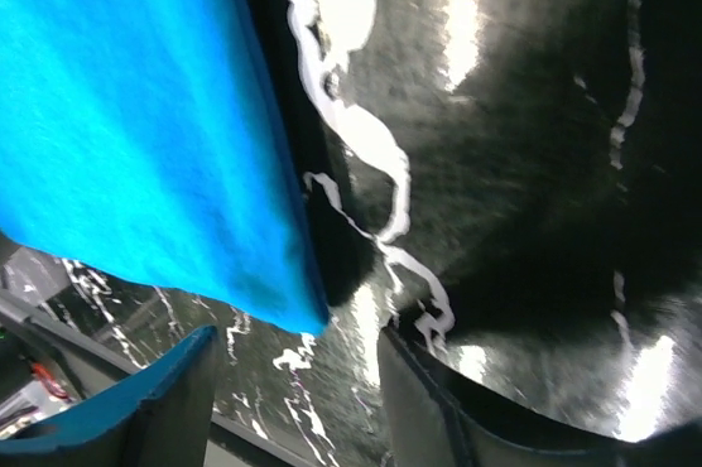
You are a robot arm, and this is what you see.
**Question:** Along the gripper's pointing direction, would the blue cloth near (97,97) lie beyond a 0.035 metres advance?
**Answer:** Yes.

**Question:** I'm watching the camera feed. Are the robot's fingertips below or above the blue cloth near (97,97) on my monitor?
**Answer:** Below.

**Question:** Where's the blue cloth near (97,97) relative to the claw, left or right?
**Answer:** Left.

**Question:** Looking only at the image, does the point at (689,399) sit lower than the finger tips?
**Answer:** Yes.

